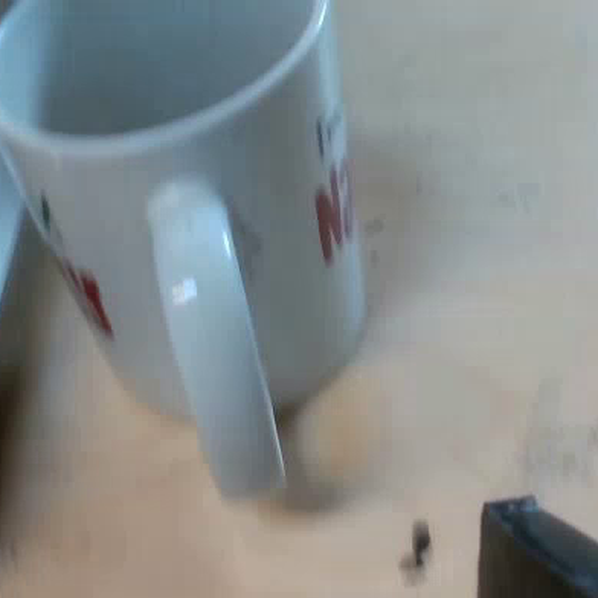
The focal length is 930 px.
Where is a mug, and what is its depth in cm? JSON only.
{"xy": [188, 183], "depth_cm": 19.5}
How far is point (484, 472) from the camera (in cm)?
23.2
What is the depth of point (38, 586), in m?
0.243
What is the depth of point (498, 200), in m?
0.290
